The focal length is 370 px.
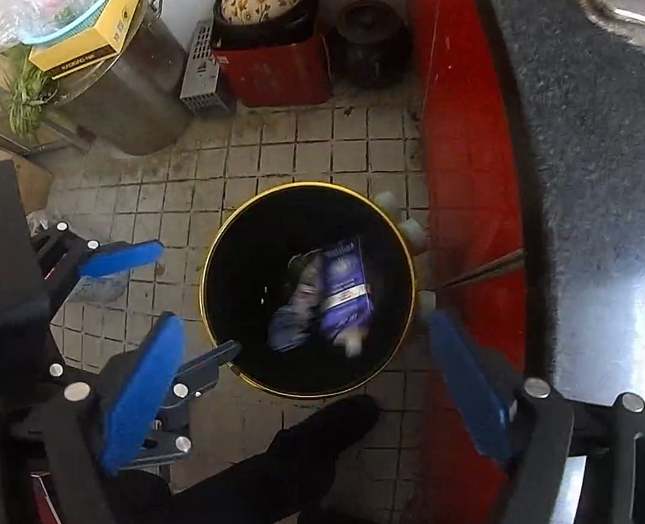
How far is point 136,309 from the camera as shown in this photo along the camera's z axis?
3.197 ft

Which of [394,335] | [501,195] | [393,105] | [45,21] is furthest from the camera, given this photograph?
[393,105]

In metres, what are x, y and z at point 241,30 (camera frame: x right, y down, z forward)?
(-0.182, -0.519, 0.705)

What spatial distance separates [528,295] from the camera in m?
0.139

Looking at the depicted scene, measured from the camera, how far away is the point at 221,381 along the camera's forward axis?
90.0cm

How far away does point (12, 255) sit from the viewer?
83 millimetres

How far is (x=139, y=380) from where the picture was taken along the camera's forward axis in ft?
0.279

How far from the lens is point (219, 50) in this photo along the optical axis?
0.759 meters

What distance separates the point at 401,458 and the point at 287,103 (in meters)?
0.993

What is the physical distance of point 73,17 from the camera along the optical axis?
51.9 centimetres

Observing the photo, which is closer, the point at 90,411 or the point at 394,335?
the point at 90,411

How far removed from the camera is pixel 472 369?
8.8 cm

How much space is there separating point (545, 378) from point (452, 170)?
419 mm

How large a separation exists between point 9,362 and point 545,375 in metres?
0.185

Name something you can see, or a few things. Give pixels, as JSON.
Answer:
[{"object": "toothpaste tube", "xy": [343, 289]}]

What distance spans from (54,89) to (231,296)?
2.417 ft

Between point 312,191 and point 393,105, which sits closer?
point 312,191

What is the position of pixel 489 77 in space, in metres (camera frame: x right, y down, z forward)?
(0.144, -0.152, 0.263)
